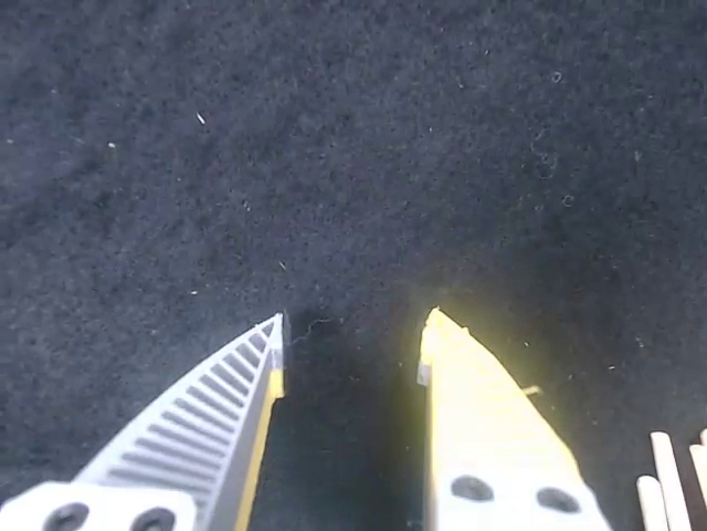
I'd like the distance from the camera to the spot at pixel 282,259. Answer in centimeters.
About 13.5 centimetres.

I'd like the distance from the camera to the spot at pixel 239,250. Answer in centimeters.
About 13.4 centimetres.

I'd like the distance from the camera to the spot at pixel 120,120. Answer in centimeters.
About 13.0 centimetres.

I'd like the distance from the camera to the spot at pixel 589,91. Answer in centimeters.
About 14.0 centimetres.

